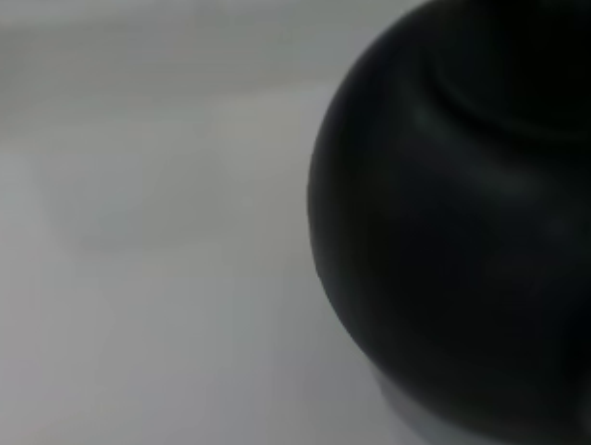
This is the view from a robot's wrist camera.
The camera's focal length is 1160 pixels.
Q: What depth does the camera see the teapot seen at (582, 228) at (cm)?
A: About 23.4 cm.
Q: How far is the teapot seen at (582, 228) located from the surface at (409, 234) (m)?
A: About 0.040 m.
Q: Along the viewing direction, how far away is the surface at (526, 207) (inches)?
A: About 9.4 in.
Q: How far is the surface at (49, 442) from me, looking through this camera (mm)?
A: About 310 mm.
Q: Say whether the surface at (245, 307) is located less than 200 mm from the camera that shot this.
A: No.
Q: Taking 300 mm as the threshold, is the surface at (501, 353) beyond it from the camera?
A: No.
